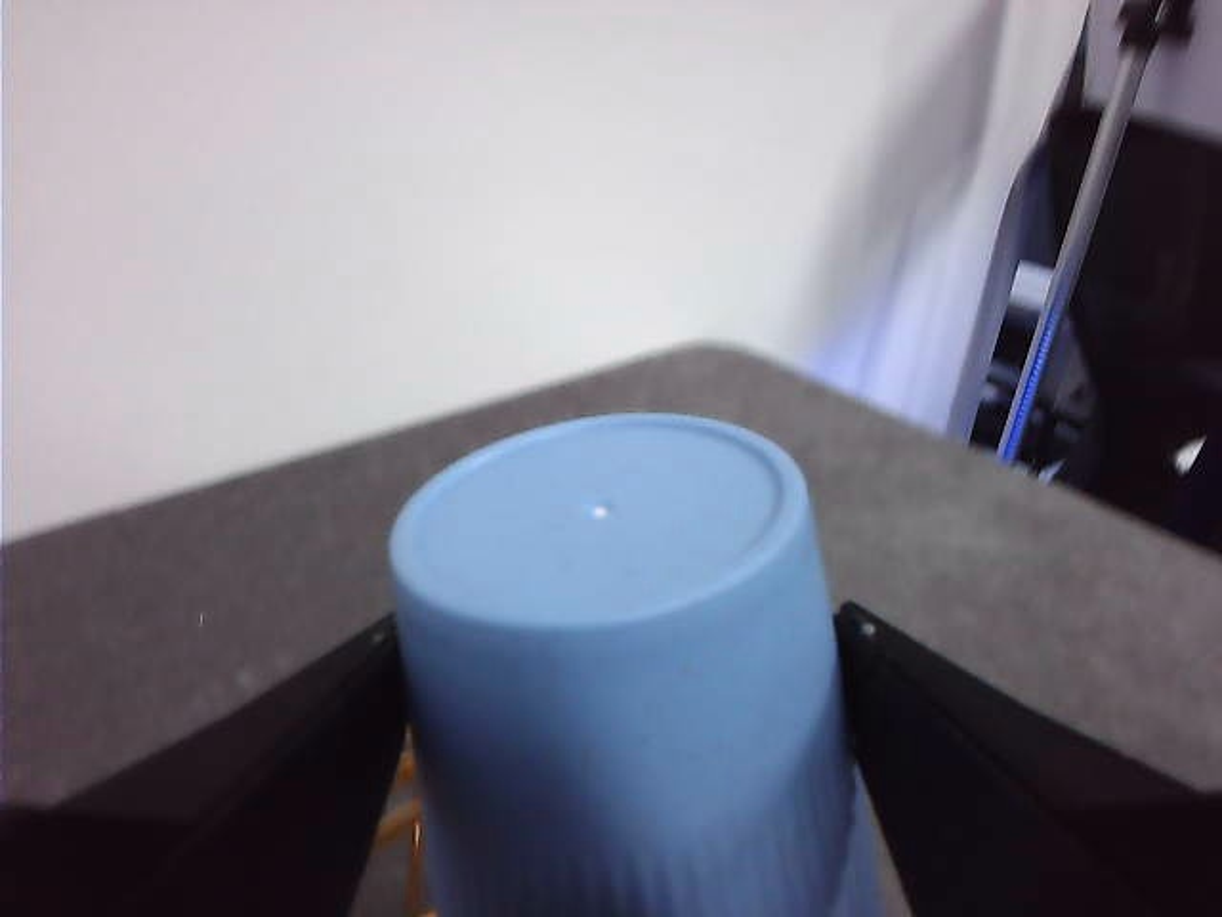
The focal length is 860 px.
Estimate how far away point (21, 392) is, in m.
0.497
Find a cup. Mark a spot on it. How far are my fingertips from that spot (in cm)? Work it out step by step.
Where the fingertips would meet: pixel (624, 634), depth ≈ 13.3 cm
Cup: pixel (617, 639), depth ≈ 9.2 cm
Forward = object depth - fingertip depth = 9.2 - 13.3 = -4.1 cm
Right of the fingertips ≈ -0.1 cm
Down from the fingertips ≈ -0.8 cm
Straight-line distance = √(forward² + right² + down²) = √((-4.1)² + (-0.1)² + (-0.8)²) = 4.2 cm
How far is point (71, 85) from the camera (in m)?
0.452
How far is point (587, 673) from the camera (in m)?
0.093
